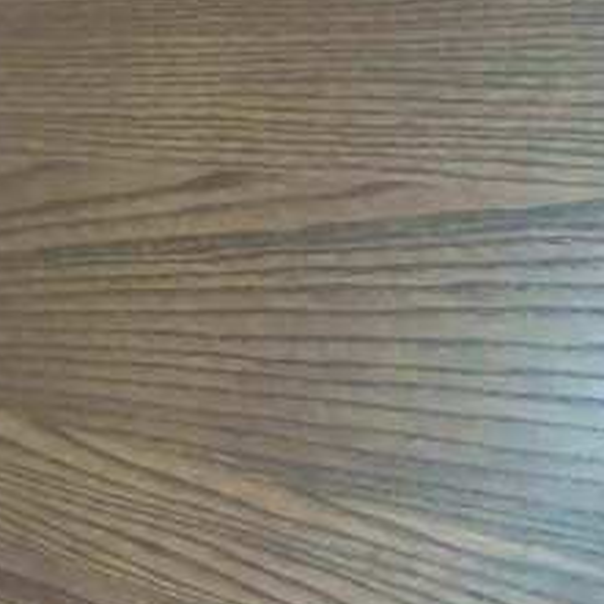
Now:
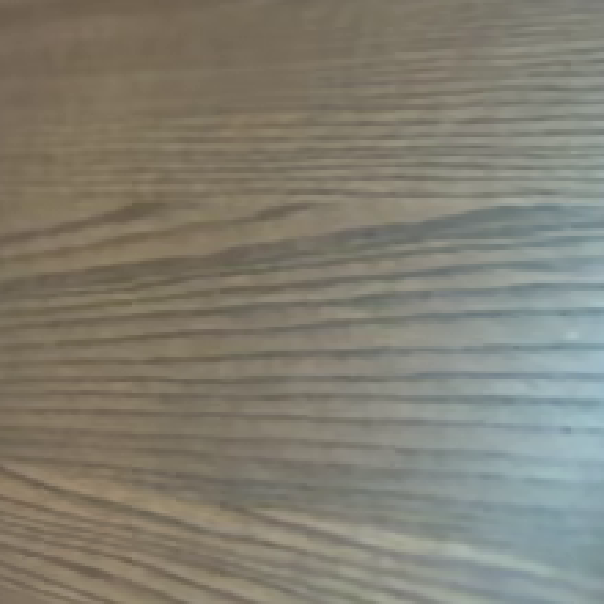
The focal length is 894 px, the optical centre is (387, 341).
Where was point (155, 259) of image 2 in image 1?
[236, 231]
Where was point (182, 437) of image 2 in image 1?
[256, 417]
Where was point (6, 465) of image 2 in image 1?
[72, 432]
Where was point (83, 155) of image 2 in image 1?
[166, 118]
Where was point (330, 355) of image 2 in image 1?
[418, 343]
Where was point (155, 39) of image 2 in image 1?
[247, 1]
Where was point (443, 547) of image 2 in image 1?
[528, 551]
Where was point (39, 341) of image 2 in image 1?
[112, 309]
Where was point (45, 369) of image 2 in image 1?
[116, 337]
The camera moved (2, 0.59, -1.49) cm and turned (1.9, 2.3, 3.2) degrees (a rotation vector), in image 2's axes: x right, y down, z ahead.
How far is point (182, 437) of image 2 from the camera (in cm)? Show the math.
In image 1: (256, 417)
Lens distortion: small
With the camera's turn undone = (256, 417) rotated by (-1.9, -2.3, -3.2) degrees = (224, 456)
Disparity in x = 224 - 182 = 42 px
Pixels from centre = 224 - 387 = -163 px
Depth = (focal length * move right - pixels from centre * move ahead) / disparity = (894 * 2 - (-163) * (-1.49)) / 42 = (1788 - 242.87) / 42 = 1545.13 / 42 = 36.8 cm
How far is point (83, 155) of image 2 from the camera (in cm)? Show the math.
In image 1: (166, 118)
Lens distortion: small
With the camera's turn undone = (166, 118) rotated by (-1.9, -2.3, -3.2) degrees = (118, 161)
Disparity in x = 118 - 83 = 35 px
Pixels from centre = 118 - 387 = -269 px
Depth = (focal length * move right - pixels from centre * move ahead) / disparity = (894 * 2 - (-269) * (-1.49)) / 35 = (1788 - 400.81) / 35 = 1387.19 / 35 = 39.6 cm
